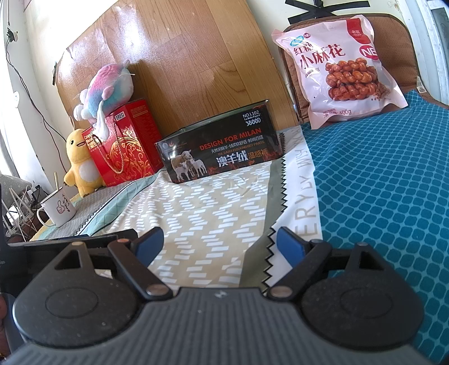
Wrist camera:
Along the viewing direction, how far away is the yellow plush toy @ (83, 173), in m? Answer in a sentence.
The camera sees the yellow plush toy @ (83, 173) at a depth of 0.559 metres.
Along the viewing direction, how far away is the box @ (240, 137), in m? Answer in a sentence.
The camera sees the box @ (240, 137) at a depth of 0.306 metres.
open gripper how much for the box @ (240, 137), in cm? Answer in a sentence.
The span of the box @ (240, 137) from edge to edge is 8.7 centimetres.
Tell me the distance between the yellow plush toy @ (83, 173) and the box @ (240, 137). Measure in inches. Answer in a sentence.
The vector from the yellow plush toy @ (83, 173) to the box @ (240, 137) has a length of 20.7 inches.
